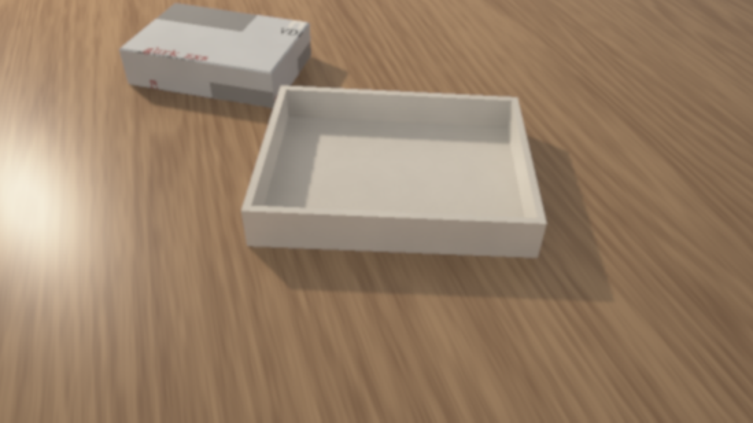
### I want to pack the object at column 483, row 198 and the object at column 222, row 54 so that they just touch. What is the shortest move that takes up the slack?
9 mm.

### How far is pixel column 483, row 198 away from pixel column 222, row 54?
155 mm.

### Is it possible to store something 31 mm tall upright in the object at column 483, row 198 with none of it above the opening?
Nope.

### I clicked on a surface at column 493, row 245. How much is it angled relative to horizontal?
90 deg.

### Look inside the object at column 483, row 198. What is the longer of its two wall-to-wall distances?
111 mm.

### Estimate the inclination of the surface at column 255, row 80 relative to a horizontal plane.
90 deg.

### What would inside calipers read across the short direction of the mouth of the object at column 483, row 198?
84 mm.

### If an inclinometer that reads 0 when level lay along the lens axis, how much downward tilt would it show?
43 deg.

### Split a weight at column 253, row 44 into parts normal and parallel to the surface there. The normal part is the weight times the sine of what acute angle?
90 deg.

